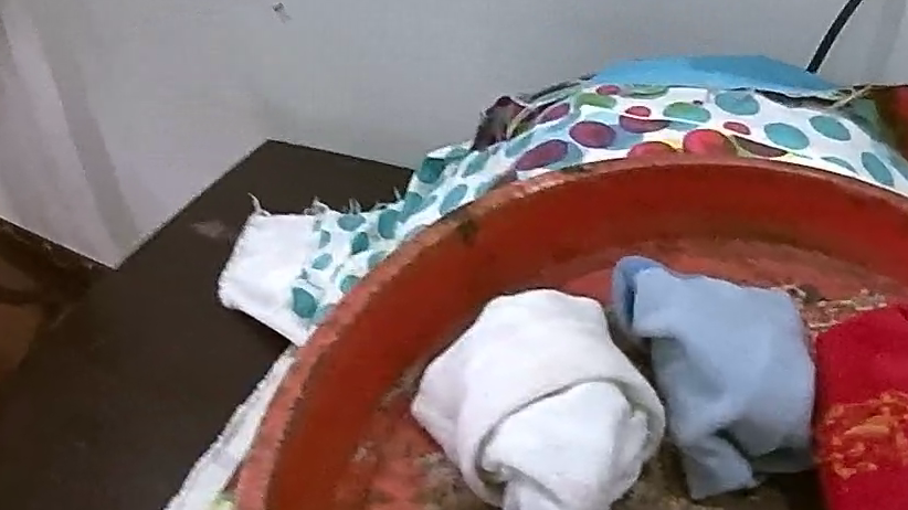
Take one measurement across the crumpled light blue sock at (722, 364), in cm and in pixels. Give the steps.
True size ≈ 6.7 cm
Endpoints: (691, 274), (759, 473)
Apparent size = √((759 − 691)² + (473 − 274)²) = 210 px
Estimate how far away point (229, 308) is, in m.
0.461
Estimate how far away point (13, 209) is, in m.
1.079
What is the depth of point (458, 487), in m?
0.205
